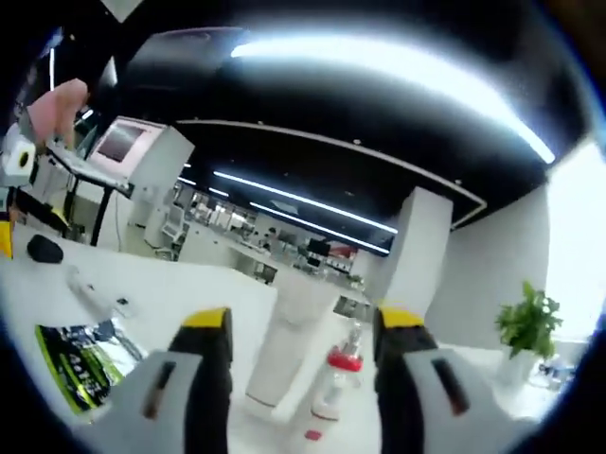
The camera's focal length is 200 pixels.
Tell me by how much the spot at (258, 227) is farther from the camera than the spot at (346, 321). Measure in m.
approx. 4.83 metres
